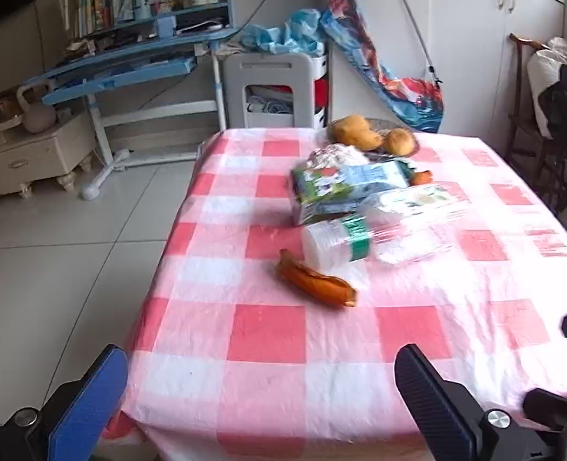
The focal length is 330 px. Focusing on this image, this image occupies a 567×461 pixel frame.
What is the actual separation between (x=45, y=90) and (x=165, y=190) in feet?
2.406

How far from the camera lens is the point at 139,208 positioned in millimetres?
1174

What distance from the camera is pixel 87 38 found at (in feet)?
3.596

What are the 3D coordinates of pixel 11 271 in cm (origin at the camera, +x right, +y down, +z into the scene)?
(-98.5, 13.0, 90.6)

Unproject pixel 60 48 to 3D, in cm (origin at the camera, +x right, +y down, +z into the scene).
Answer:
(-107.9, -94.3, 120.6)

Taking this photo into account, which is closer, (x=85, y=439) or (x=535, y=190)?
(x=85, y=439)

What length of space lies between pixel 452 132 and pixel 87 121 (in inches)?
66.65

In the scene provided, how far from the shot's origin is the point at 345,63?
1171 mm

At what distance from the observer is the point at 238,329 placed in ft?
0.796

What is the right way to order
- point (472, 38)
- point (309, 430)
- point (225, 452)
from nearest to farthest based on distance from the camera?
point (309, 430)
point (225, 452)
point (472, 38)

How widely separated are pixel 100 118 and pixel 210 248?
1344 millimetres

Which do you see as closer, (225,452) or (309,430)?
(309,430)

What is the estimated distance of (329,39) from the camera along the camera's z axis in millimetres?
1110

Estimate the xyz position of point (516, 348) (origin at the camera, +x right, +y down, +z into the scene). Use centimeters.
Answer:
(19.5, 9.2, 21.4)

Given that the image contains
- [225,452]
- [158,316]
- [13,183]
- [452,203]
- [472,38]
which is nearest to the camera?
[225,452]

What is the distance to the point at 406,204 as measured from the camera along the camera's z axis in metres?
0.279

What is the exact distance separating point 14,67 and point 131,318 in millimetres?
1608

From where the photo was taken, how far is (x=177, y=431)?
18.1cm

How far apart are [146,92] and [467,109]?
1483 millimetres

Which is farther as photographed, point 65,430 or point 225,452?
point 225,452

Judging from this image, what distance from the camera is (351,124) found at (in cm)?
50.1

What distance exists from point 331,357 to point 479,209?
0.289 m

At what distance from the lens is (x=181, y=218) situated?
0.356 metres
